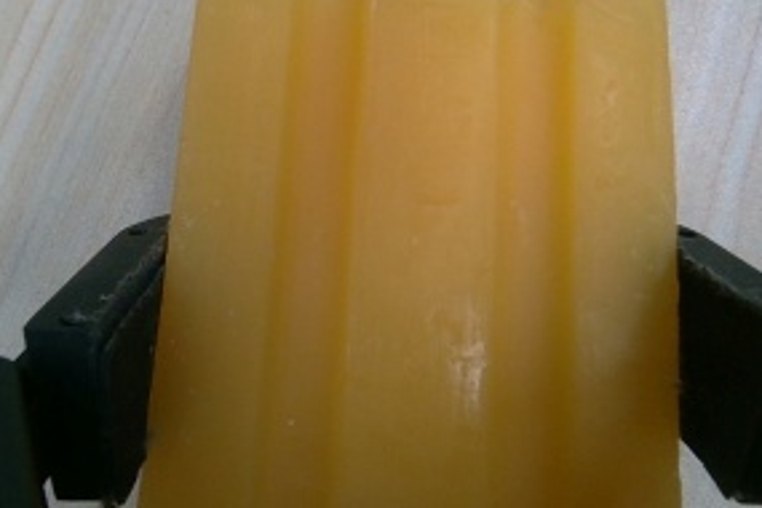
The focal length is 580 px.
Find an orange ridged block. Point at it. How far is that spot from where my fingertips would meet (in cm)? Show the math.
Where the fingertips would meet: at (399, 250), depth ≈ 11.4 cm
Orange ridged block: at (415, 381), depth ≈ 6.8 cm
Forward = object depth - fingertip depth = 6.8 - 11.4 = -4.6 cm
Right of the fingertips ≈ -0.2 cm
Down from the fingertips ≈ 1.2 cm
Total distance = √(forward² + right² + down²) = √((-4.6)² + (-0.2)² + 1.2²) = 4.8 cm
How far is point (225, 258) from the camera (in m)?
0.072
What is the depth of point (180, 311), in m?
0.072
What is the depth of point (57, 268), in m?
0.113
